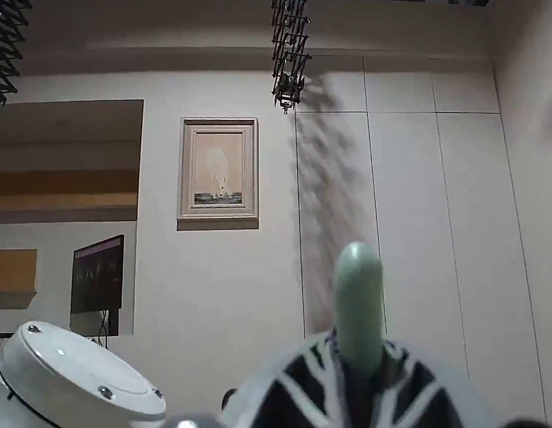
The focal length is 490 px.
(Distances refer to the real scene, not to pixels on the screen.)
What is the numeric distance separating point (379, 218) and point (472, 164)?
0.633 m

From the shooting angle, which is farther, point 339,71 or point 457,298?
point 339,71

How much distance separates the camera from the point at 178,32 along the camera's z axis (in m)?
2.721

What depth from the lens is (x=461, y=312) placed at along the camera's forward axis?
2.312 m

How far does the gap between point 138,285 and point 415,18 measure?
2140 mm

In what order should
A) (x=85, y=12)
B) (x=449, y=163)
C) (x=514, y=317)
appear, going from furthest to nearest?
(x=85, y=12), (x=449, y=163), (x=514, y=317)

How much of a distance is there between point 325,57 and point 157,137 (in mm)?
1011

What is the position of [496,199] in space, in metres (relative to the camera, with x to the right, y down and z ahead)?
(1.178, -0.071, 2.480)

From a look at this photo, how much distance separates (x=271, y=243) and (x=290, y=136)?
1.912ft

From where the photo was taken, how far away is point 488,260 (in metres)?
2.387

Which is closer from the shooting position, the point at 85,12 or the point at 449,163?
the point at 449,163

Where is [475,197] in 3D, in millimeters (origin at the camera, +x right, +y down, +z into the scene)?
(1056, -84, 2483)

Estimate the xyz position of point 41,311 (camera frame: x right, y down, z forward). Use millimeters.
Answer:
(-1304, 535, 2762)

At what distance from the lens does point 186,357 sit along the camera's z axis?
2266mm

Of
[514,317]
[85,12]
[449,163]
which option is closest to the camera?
[514,317]

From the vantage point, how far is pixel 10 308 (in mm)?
2770

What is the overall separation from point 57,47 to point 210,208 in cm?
126.9

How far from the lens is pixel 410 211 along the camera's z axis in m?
2.457

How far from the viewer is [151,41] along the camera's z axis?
2.706 meters

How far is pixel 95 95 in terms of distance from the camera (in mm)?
2615

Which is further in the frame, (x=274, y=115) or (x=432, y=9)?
(x=432, y=9)

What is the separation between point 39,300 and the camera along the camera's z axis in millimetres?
2777

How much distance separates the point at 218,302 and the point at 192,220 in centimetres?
41.9
